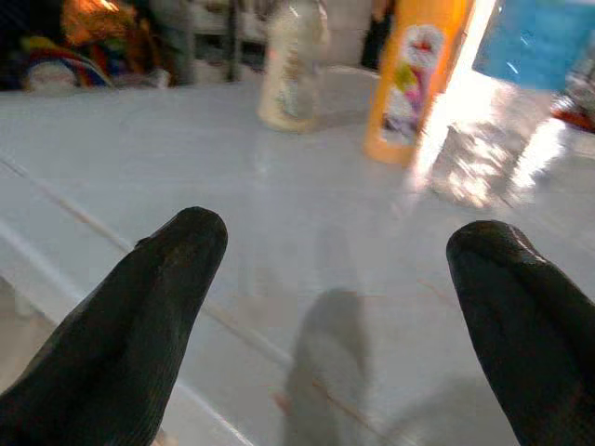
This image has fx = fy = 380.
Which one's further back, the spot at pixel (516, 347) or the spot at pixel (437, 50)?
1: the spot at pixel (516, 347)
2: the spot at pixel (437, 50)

2

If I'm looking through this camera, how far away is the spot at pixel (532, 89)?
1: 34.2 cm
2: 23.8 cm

2

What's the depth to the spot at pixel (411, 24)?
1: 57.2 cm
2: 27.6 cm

2

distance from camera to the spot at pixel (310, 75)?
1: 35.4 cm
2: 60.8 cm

1

